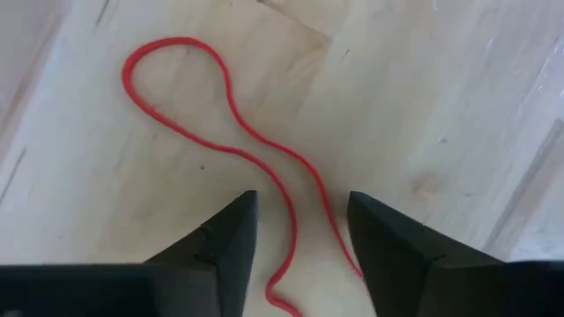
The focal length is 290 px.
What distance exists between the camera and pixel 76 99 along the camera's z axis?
96 mm

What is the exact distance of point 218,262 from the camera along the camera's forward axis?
2.37 inches

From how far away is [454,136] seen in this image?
10.0 centimetres

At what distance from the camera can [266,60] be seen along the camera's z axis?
0.315 feet

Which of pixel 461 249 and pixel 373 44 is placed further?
pixel 373 44

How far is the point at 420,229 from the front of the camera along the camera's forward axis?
2.89 inches

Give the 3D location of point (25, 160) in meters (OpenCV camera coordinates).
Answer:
(-0.089, 0.001, 0.098)

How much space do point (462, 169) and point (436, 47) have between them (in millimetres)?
44

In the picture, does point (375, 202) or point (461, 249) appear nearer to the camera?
point (461, 249)

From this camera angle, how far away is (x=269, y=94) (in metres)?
0.10

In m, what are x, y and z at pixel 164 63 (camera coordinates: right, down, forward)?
(-0.039, -0.032, 0.095)

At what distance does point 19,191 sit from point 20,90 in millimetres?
35

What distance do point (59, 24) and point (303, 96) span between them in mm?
84

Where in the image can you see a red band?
[231, 150]

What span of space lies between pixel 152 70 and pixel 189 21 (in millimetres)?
20

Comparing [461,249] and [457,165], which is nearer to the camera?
[461,249]

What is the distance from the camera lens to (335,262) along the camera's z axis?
0.10 metres

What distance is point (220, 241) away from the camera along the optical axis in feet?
0.22
